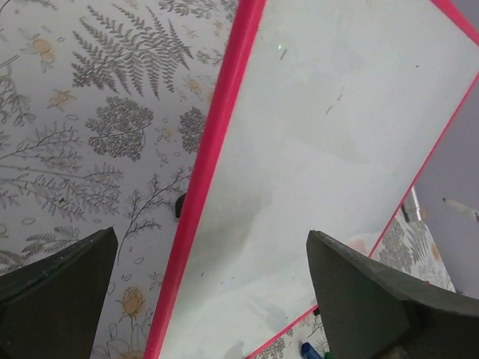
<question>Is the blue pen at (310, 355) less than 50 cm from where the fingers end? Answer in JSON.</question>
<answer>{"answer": true}</answer>
